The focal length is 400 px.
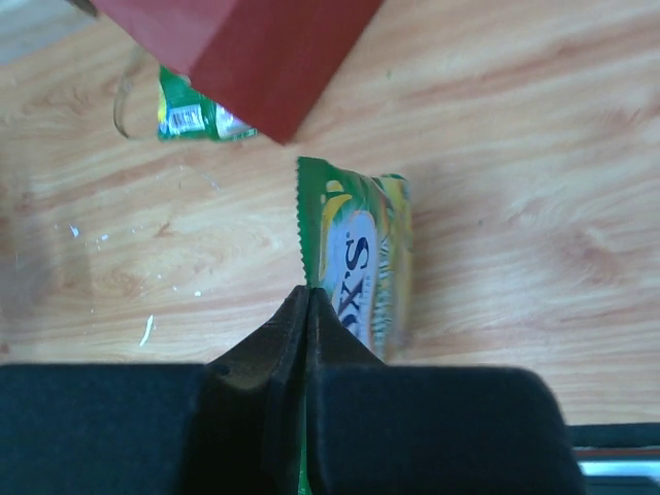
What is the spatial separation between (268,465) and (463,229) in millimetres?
266

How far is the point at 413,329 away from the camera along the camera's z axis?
1.021ft

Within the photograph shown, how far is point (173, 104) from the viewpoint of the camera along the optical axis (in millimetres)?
343

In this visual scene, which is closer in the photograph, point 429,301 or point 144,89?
point 429,301

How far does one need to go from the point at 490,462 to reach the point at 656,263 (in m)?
0.310

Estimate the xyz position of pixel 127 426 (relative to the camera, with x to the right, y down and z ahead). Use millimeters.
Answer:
(-15, 14, 30)

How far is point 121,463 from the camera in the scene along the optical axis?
0.029 m

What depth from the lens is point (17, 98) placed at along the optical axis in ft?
1.464

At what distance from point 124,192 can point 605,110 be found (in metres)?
0.416

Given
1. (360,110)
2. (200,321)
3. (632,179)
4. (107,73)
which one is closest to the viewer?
(632,179)

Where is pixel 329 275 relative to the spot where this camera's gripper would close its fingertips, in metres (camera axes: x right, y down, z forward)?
(0.007, -0.008, 0.008)

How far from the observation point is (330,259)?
0.156 meters

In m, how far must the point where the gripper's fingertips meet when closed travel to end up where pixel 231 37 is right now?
0.184

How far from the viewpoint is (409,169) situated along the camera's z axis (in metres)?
0.311

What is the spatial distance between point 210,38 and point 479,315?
0.852 feet

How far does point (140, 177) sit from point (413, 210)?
0.874 ft

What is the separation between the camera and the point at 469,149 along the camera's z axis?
0.974ft

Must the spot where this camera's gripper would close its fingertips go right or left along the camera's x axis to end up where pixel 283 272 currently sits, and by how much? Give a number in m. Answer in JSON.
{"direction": "left", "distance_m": 0.031}

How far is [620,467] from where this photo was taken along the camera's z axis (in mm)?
269

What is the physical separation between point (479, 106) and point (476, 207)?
0.075 m

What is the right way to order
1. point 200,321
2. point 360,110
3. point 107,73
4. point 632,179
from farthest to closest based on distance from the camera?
point 107,73 > point 200,321 > point 360,110 > point 632,179

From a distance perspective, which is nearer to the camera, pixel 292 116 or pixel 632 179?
pixel 632 179

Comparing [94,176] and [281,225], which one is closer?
[281,225]

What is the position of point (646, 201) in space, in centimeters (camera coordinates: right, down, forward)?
(21.1, -2.9, 26.3)

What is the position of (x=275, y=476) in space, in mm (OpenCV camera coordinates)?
(-9, 39, 68)

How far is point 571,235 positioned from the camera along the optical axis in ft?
0.906

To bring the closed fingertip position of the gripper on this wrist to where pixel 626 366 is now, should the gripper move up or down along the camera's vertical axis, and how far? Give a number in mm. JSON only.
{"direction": "down", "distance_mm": 62}
